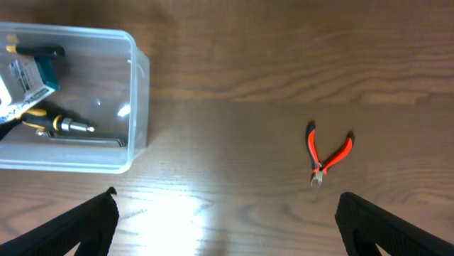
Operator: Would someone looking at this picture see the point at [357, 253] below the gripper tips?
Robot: yes
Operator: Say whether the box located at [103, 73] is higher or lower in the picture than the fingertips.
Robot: higher
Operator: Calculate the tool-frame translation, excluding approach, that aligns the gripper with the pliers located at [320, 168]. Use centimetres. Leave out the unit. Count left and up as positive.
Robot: [-16.6, -16.1]
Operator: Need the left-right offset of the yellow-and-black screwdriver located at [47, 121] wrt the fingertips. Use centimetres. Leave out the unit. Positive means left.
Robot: +29.0
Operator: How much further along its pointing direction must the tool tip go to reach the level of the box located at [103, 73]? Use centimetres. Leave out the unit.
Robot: 32.0
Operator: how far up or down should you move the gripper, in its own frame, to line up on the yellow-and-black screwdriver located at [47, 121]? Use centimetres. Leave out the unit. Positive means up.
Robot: -7.6
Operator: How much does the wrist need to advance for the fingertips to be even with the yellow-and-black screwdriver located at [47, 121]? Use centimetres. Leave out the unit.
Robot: 26.7
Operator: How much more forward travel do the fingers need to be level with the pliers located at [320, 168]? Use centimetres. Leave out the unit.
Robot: 26.5
